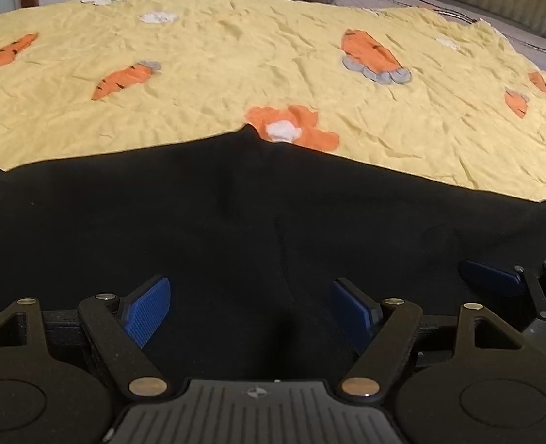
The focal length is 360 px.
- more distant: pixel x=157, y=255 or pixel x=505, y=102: pixel x=505, y=102
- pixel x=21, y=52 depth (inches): 16.1
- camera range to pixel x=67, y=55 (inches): 15.9
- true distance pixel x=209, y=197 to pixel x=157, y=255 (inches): 2.4
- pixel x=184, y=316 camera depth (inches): 7.9
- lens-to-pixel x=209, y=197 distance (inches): 10.3
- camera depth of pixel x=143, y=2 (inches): 22.8
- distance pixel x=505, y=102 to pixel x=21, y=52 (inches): 30.0
